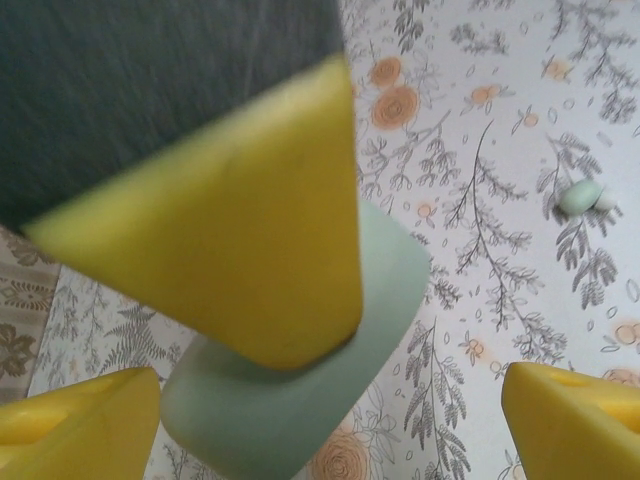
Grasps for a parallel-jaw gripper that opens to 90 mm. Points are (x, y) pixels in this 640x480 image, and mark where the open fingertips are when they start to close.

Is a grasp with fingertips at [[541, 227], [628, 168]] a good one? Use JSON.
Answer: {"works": false, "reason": "slips"}

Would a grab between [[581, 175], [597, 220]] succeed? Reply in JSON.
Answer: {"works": true}

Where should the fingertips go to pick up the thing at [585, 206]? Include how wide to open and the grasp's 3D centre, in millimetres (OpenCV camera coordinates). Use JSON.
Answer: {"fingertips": [[577, 169], [596, 227]], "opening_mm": 37, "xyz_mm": [149, -24, 219]}

